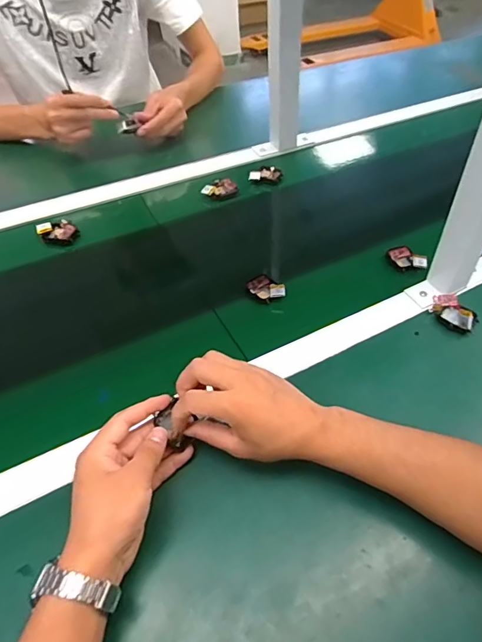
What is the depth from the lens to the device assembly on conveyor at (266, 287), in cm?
59.1
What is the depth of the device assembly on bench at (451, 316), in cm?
56.5
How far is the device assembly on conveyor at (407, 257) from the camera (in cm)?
65.0
